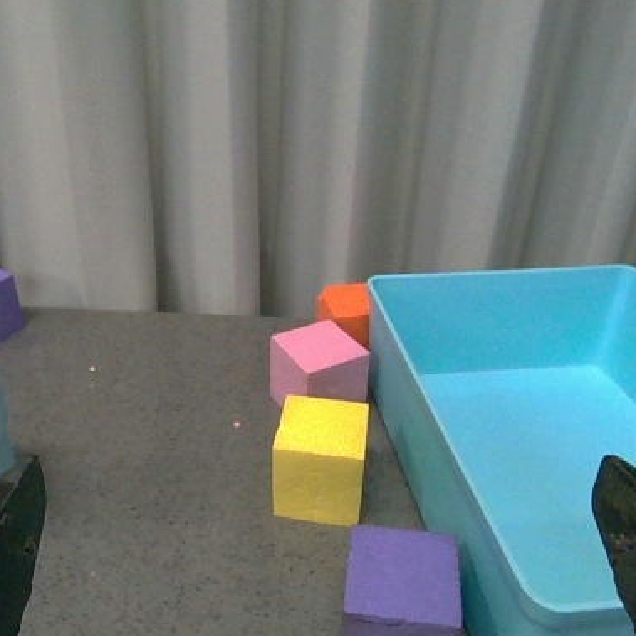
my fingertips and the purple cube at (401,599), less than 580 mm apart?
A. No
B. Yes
B
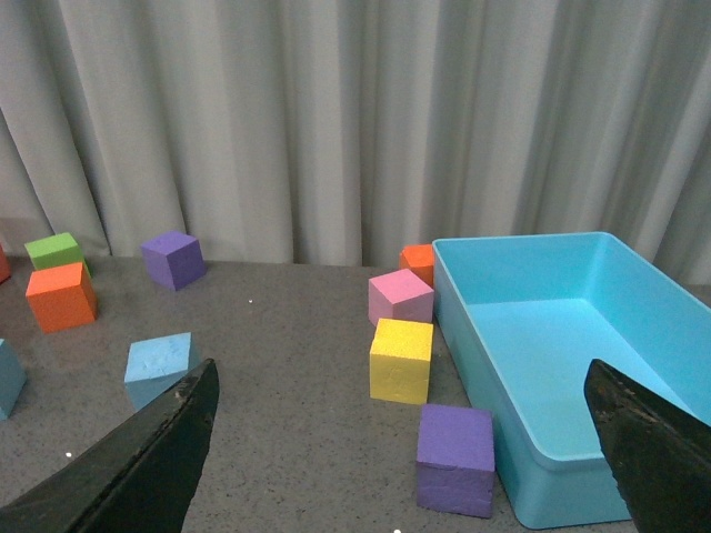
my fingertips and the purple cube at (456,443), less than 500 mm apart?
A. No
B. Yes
B
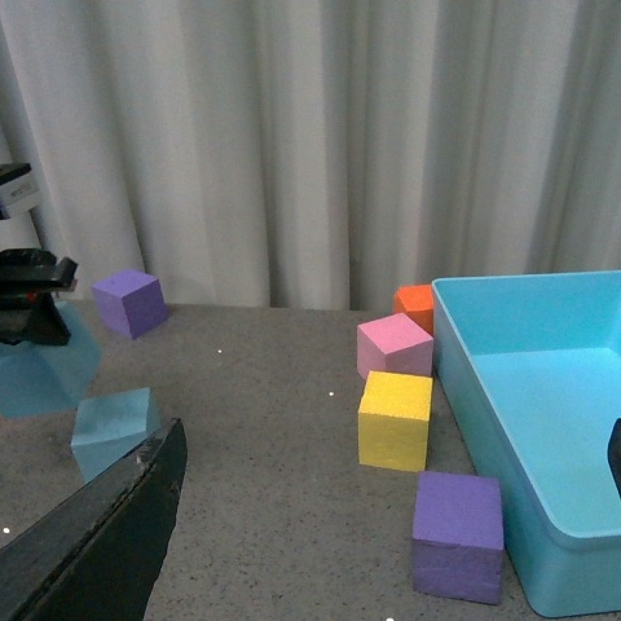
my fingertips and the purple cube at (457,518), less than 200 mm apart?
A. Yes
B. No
B
